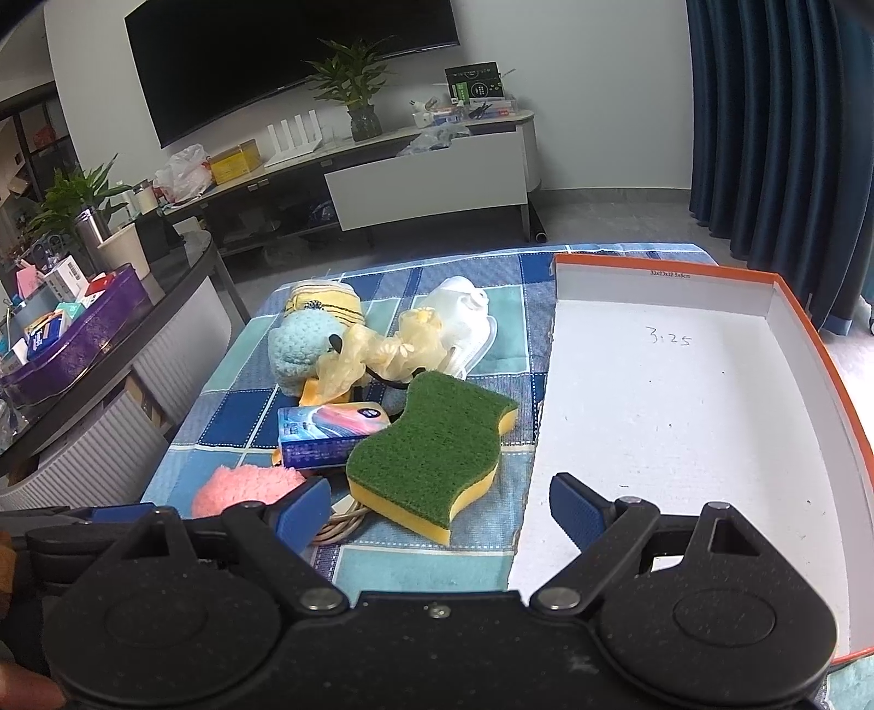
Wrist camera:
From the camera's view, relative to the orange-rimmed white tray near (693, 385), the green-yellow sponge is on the left.
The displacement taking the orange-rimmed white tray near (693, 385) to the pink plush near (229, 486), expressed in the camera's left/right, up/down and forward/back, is 31 cm left, 5 cm down and 7 cm back.
